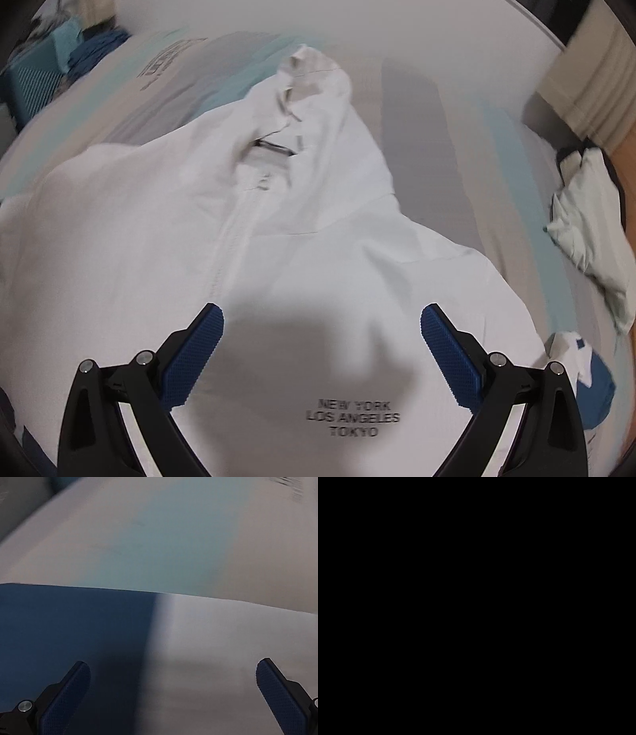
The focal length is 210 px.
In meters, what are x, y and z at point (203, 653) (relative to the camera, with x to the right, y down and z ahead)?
(0.037, 0.040, 0.166)

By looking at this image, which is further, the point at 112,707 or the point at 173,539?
the point at 173,539

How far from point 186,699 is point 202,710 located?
0.016m

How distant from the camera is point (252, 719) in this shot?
0.129m

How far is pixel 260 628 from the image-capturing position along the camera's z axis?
0.570ft

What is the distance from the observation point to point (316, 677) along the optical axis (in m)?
0.140

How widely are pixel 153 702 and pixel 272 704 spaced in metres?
0.091

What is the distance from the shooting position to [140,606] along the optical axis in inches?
7.05

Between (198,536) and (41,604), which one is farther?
(198,536)

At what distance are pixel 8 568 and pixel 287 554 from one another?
1.342 feet

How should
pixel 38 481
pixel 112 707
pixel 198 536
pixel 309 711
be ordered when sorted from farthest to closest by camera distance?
pixel 38 481
pixel 198 536
pixel 112 707
pixel 309 711

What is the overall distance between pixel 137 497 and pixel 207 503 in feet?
0.385

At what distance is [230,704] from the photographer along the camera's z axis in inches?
5.47

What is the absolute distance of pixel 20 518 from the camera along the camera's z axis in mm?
396

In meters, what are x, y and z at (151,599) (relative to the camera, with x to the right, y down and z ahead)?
(-0.007, -0.005, 0.184)

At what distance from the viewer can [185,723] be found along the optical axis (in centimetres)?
13.5

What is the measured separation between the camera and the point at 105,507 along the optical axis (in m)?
0.310

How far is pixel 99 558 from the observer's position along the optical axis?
24.1 cm

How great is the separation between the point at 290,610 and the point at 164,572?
0.140 m

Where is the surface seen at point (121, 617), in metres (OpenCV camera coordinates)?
(-0.032, 0.010, 0.173)

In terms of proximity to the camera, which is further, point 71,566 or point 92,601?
point 71,566

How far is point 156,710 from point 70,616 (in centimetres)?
10.6

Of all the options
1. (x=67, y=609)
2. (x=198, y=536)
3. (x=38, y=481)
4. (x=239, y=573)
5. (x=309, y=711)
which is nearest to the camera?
(x=309, y=711)
